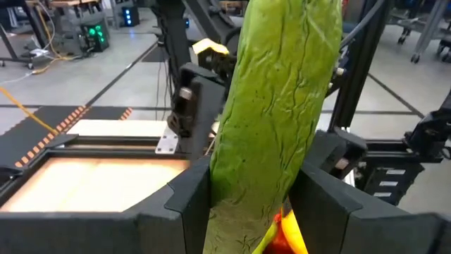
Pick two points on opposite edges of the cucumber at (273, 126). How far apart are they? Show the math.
True span: about 3.3 cm
Edge pixels: (223, 115), (313, 136)
Span in pixels = sqrt((313 - 223)^2 + (136 - 115)^2) = 92 px
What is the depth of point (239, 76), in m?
0.076
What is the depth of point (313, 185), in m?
0.077
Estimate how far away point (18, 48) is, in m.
3.730
